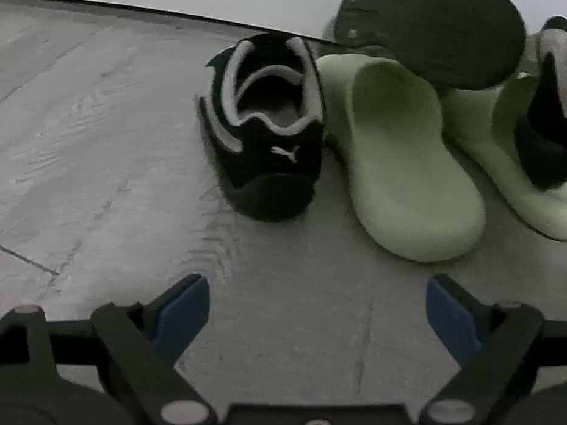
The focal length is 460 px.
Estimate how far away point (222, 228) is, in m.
0.302
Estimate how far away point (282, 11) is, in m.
0.521
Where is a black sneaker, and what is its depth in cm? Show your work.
Position in the image: (251, 72)
Edges: (248, 38), (282, 219)
Span in pixels = √((282 - 248)² + (219 - 38)²) = 184 px
Real span ≈ 13.2 cm
Distance = focal length · real span / span in pixels = 460 · 13.2 / 184 = 33.0 cm
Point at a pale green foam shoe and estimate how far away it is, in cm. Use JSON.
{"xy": [479, 119], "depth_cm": 39.7}
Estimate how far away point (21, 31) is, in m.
0.492
